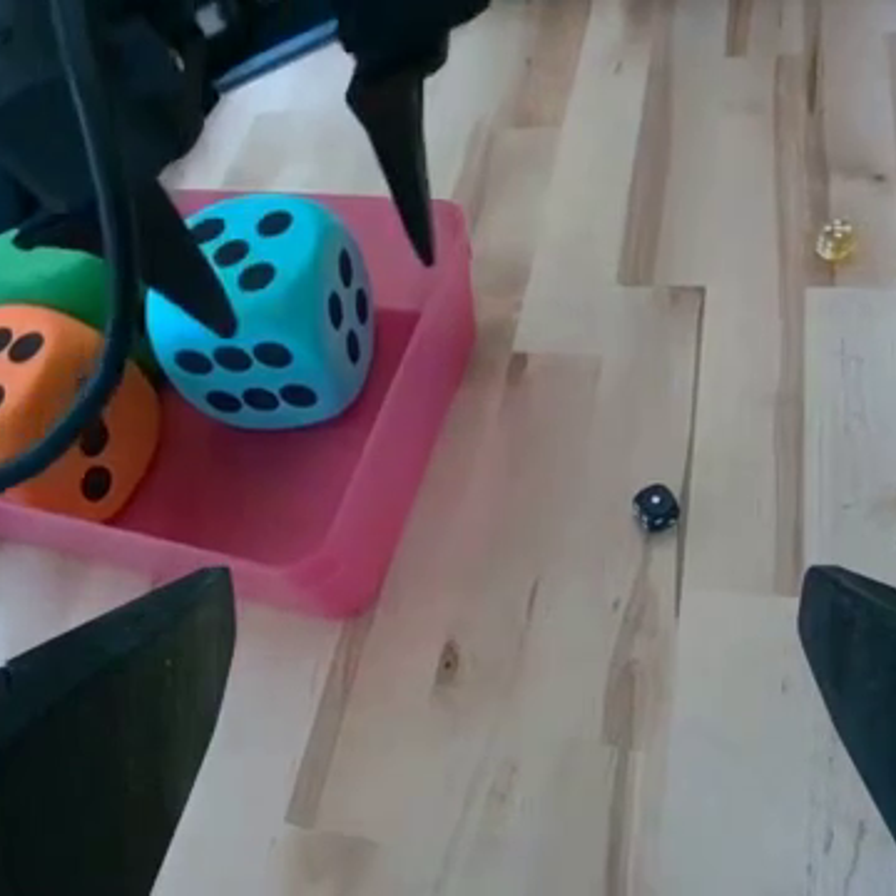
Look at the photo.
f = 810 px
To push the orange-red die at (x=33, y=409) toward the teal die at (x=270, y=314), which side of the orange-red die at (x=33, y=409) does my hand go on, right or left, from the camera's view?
left
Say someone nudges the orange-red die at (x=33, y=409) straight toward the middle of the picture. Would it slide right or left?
right
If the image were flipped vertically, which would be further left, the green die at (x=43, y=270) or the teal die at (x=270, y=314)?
the green die
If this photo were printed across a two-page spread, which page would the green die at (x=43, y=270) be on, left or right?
left
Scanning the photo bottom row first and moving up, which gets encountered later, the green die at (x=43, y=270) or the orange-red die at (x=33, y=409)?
the green die
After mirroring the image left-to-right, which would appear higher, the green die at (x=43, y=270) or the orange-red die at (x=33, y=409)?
the green die
